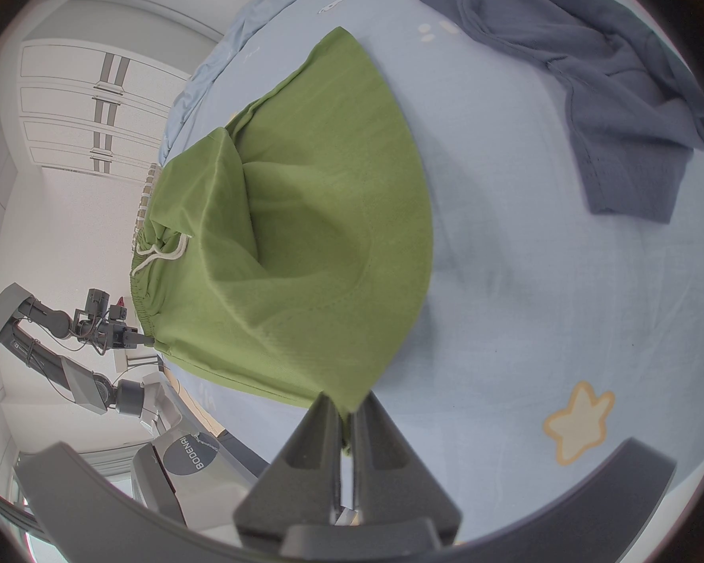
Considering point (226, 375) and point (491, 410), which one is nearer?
point (491, 410)

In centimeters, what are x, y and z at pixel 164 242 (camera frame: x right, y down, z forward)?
(-25.8, -5.5, 21.6)

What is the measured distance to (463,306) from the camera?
78 millimetres

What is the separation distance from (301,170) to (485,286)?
11.5 cm

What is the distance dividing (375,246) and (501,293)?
5.9 centimetres

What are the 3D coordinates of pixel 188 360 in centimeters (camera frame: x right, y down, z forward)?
(-17.3, 8.5, 17.1)

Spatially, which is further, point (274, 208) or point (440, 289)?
point (274, 208)

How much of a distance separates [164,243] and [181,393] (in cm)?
31.3

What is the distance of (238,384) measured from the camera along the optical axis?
13.7 centimetres

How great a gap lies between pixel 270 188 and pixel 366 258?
3.44 inches

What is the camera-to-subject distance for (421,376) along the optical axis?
0.084 meters

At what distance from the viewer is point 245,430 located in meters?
0.157

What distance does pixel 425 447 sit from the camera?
0.258 feet

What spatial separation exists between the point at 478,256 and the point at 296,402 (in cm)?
12.7

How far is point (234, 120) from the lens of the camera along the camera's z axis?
169mm

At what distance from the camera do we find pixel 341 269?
10.3cm

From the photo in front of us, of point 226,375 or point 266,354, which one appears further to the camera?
point 226,375

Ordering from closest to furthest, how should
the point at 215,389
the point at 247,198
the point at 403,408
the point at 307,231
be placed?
the point at 403,408 → the point at 307,231 → the point at 247,198 → the point at 215,389

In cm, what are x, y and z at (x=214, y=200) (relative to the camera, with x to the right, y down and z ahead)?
(-9.1, -5.4, 11.4)

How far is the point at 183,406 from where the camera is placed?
0.256m

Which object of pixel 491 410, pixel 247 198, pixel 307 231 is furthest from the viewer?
pixel 247 198

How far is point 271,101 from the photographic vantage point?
0.154 m

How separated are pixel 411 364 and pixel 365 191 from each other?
85 millimetres
